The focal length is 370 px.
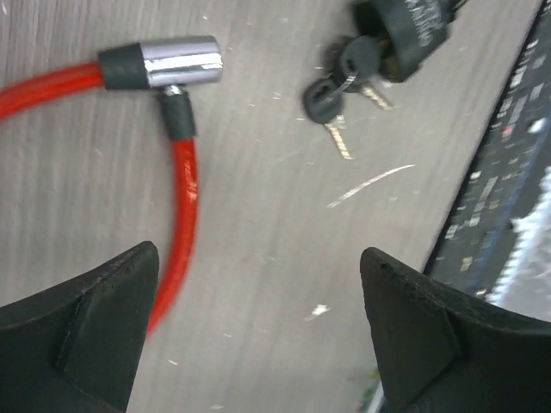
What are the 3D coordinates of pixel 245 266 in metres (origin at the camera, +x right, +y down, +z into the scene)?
(-0.022, 0.045, 0.276)

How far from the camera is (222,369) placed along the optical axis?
0.304 meters

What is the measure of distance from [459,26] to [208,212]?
8.95 inches

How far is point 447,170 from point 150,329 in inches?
10.69

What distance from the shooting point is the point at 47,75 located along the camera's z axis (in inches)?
7.05

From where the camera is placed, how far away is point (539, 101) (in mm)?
337

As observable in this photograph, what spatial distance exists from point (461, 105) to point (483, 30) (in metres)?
0.056

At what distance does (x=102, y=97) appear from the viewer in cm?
20.0

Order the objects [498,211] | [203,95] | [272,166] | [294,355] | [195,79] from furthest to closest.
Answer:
[498,211] > [294,355] > [272,166] > [203,95] > [195,79]

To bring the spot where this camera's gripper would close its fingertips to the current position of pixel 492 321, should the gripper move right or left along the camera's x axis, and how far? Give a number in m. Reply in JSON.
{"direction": "right", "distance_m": 0.050}

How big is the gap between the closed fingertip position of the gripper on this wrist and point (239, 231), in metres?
0.116

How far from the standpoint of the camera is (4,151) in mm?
190

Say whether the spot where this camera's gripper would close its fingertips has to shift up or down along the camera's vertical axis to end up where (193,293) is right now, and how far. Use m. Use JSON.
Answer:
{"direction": "down", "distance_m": 0.044}

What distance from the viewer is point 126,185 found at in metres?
0.221

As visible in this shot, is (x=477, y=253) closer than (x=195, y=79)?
No

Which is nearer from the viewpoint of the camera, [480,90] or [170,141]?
[170,141]

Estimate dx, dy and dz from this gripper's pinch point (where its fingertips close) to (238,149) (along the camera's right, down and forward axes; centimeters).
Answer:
(-1.7, -5.6, 9.2)

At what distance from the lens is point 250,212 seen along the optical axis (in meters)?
0.262

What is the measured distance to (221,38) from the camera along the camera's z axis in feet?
0.700

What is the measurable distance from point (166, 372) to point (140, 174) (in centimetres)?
15.9

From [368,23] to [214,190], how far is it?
142 mm

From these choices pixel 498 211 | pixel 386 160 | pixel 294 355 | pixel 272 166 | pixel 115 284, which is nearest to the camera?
pixel 115 284

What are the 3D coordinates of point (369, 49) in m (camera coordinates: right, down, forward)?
(0.058, -0.098, 0.233)

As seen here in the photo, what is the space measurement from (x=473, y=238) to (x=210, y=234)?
265 mm

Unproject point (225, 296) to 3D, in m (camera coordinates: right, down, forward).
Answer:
(-0.038, 0.068, 0.279)

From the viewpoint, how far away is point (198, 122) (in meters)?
0.225

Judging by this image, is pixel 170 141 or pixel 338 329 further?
pixel 338 329
